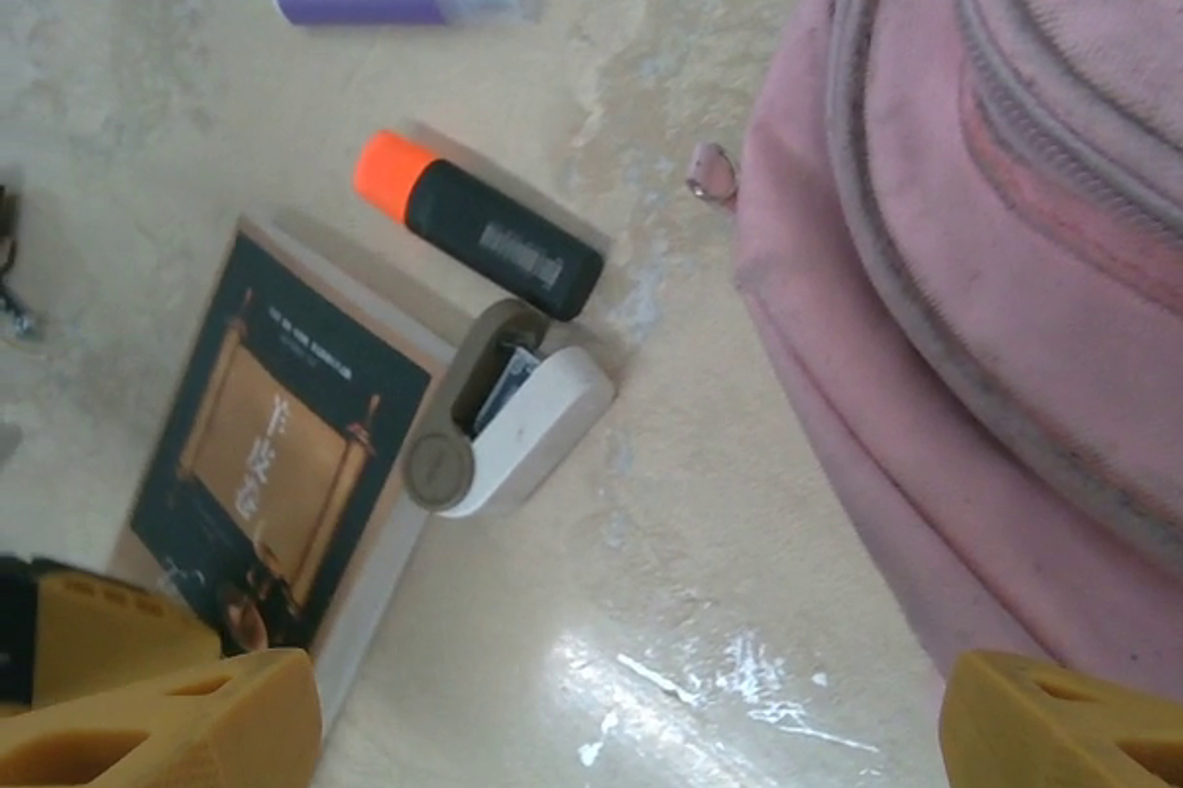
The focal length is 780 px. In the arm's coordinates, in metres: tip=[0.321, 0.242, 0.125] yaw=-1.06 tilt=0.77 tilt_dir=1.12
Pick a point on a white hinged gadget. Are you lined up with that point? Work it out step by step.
White hinged gadget: at (502, 433)
Where the gripper would land if lowered straight down: (851, 600)
Error right in the picture ≈ -0.092 m
Error up in the picture ≈ 0.045 m
Picture right, in the arm's axes = (cos(yaw), sin(yaw)) = (cos(-1.06), sin(-1.06)) = (0.489, -0.872)
Picture up, in the arm's axes = (-sin(yaw), cos(yaw)) = (0.872, 0.489)
Move = error right * picture right + error up * picture up = -0.092 * (0.489, -0.872) + 0.045 * (0.872, 0.489) = (-0.006, 0.102) m
Target = tip + move = (0.321, 0.242) + (-0.006, 0.102) = (0.315, 0.344) m
Distance to move = sqrt((-0.006)^2 + 0.102^2) = 0.102 m
Lined up (within 0.02 m)? 0.102 >= 0.02, so no
